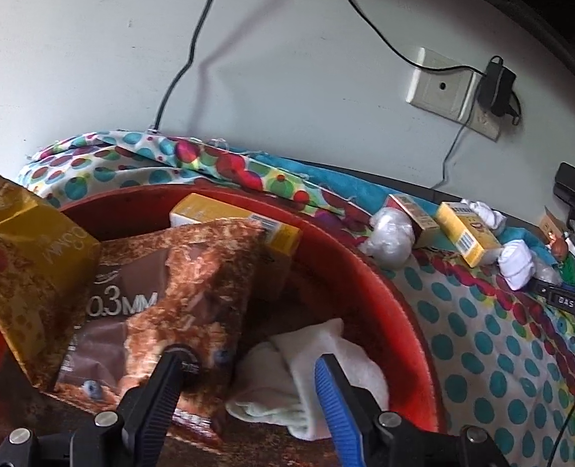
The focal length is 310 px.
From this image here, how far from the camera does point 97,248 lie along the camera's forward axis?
19.0 centimetres

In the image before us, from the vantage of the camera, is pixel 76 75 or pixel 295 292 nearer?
pixel 295 292

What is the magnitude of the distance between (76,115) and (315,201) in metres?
0.354

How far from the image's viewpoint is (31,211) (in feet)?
0.507

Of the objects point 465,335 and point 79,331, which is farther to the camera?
point 465,335

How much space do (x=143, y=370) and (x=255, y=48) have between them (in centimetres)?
35.8

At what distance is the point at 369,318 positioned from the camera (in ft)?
0.707

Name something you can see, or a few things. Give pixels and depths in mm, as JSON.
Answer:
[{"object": "gold bag", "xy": [17, 261], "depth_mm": 129}, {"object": "red tub", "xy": [388, 326], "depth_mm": 199}, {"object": "yellow carton", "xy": [203, 213], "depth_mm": 205}, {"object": "white sock", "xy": [300, 363], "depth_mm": 148}, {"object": "brown snack bag", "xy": [173, 291], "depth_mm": 143}]

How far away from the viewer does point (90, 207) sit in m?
0.215

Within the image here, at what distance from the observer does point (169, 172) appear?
0.308 metres

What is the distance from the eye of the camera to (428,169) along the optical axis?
440 millimetres

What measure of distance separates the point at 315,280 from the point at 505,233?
350mm

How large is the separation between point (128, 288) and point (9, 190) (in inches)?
4.84

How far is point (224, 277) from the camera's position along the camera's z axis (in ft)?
0.490

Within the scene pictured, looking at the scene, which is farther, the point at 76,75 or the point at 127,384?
the point at 76,75

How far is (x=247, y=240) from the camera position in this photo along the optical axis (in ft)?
0.581

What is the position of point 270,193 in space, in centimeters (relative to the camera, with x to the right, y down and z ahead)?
(-1.7, -4.3, 32.8)

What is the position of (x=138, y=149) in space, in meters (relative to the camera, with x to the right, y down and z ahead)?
(-0.165, -0.101, 0.315)
